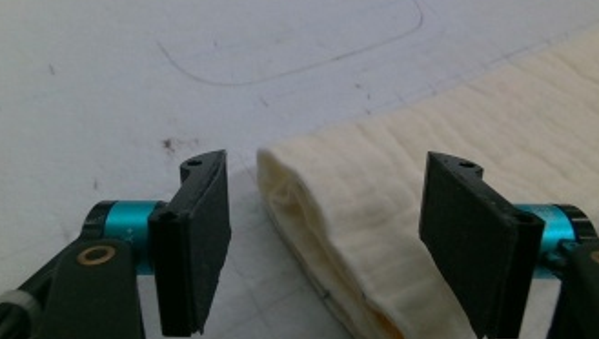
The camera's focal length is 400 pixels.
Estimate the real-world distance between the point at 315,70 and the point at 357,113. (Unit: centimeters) approximately 2.9 cm
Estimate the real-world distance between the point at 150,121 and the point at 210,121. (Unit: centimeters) approximately 2.2 cm
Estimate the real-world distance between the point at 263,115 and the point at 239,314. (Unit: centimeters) approximately 7.6 cm
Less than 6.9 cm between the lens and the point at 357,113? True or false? false
